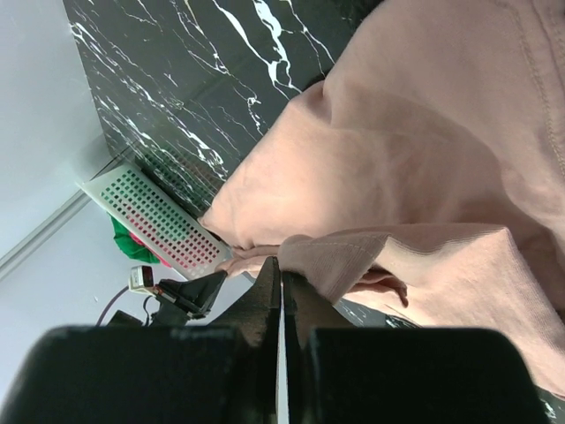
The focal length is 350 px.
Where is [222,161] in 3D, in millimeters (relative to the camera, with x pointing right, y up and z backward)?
(-70, 60, -383)

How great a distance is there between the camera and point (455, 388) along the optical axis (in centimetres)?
3.1

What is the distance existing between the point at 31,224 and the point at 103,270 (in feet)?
0.62

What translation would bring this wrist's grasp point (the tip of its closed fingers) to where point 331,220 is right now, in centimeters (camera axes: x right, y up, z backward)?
(4.2, 1.5, -15.5)

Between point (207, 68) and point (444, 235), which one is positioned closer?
point (444, 235)

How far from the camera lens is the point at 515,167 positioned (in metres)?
0.13

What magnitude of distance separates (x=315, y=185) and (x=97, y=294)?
77.5 centimetres

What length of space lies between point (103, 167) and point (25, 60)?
516 mm

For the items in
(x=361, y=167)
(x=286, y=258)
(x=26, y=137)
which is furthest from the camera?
(x=26, y=137)

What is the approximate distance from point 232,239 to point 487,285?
0.48 m

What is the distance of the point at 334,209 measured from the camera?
287 millimetres

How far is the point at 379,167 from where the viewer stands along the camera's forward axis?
0.685 ft

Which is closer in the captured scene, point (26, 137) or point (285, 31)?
point (285, 31)

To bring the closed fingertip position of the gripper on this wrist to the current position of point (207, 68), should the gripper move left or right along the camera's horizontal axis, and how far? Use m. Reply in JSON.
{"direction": "left", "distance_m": 0.057}

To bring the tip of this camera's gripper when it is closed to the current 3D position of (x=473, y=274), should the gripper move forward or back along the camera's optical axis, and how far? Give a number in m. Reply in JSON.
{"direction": "forward", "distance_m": 0.034}

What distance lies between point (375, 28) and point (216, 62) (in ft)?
0.49

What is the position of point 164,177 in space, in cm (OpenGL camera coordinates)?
(-22.0, 7.0, -62.7)

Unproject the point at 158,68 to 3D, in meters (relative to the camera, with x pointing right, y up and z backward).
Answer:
(-0.115, 0.133, -0.310)

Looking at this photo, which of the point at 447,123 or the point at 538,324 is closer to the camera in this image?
the point at 447,123

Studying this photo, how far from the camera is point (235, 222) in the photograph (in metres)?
0.49

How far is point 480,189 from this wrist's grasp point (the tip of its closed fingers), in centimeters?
9.9

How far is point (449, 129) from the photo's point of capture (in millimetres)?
147

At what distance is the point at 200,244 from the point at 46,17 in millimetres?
461

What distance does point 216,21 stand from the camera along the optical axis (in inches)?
8.29

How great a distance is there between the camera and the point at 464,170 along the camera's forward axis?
0.533ft

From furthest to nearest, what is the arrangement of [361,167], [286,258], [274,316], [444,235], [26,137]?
[26,137], [361,167], [444,235], [286,258], [274,316]

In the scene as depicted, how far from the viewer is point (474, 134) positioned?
0.444 ft
